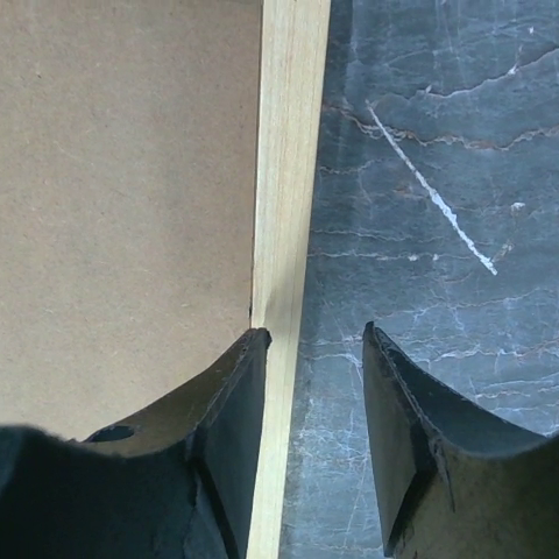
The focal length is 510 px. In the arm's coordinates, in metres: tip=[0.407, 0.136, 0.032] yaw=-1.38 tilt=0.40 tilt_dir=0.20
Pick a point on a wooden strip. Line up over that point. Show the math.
Wooden strip: at (285, 58)
Going straight down, the gripper lands at: (314, 297)
Offset right in the image ≈ -0.007 m
Offset up in the image ≈ 0.076 m
Image right, in the arm's axes = (cos(yaw), sin(yaw)) = (cos(-1.38), sin(-1.38)) = (0.190, -0.982)
Image up, in the arm's axes = (-sin(yaw), cos(yaw)) = (0.982, 0.190)
Move = offset right · image right + offset up · image up = -0.007 · (0.190, -0.982) + 0.076 · (0.982, 0.190) = (0.073, 0.021) m
Target = tip + move = (0.407, 0.136) + (0.073, 0.021) = (0.480, 0.157) m
Distance to move = √(0.073² + 0.021²) = 0.076 m
Lined up before the move (within 0.02 m)? 0.076 ≥ 0.02, so no
